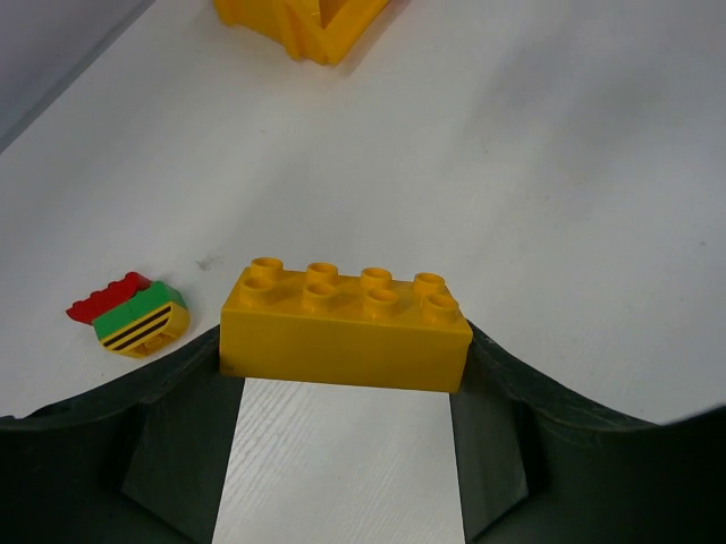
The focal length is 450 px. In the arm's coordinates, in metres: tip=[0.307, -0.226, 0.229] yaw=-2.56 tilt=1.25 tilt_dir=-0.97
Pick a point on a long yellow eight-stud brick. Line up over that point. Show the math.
Long yellow eight-stud brick: at (346, 329)
Spot straight below the gripper: (341, 329)
Gap right in the image ~ 0.006 m
Gap up in the image ~ -0.010 m
Image right, in the arm's axes = (cos(yaw), sin(yaw)) = (cos(-2.56), sin(-2.56)) = (-0.836, -0.549)
Image up, in the arm's axes = (-sin(yaw), cos(yaw)) = (0.549, -0.836)
Move = gap right * image right + gap up * image up = 0.006 * (-0.836, -0.549) + (-0.010) * (0.549, -0.836) = (-0.011, 0.005) m
New position = tip + move = (0.307, -0.226) + (-0.011, 0.005) = (0.296, -0.221) m
Distance to move = sqrt((-0.011)**2 + 0.005**2) = 0.012 m
Lined up already (within 0.02 m)? 0.012 < 0.02, so yes
